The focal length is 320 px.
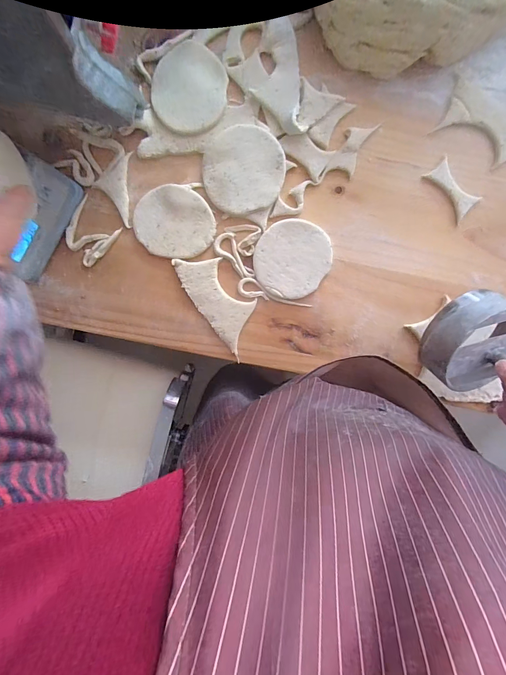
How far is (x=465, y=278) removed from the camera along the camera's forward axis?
46.0 centimetres

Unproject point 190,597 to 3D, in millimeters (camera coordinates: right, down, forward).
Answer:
(-28, 115, 142)

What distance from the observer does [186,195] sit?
0.451 meters

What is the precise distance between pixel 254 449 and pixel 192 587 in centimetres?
8.7

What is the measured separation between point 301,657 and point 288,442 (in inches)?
5.10

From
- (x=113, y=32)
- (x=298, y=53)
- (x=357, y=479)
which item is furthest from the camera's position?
(x=298, y=53)

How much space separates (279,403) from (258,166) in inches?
13.07

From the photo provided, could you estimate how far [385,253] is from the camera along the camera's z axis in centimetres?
46.7

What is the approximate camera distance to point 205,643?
127 mm

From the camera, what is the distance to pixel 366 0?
36.4 centimetres

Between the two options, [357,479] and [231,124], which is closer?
[357,479]

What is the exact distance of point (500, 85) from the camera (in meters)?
0.428

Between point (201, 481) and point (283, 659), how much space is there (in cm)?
10.0

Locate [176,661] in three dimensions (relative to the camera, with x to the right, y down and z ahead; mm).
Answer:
(-29, 123, 122)

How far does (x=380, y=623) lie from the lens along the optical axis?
0.132 metres

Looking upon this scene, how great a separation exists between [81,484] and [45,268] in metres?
0.398

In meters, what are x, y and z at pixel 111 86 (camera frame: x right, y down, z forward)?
(-0.165, -0.294, 0.378)

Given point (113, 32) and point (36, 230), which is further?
point (36, 230)

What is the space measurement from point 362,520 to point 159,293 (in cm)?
39.5

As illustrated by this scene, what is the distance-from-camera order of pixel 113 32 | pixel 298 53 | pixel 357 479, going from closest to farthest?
pixel 357 479 → pixel 113 32 → pixel 298 53

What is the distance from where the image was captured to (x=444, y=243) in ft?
1.497

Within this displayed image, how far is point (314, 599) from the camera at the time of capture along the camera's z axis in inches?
5.55

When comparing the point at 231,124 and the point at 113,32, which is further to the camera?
the point at 231,124
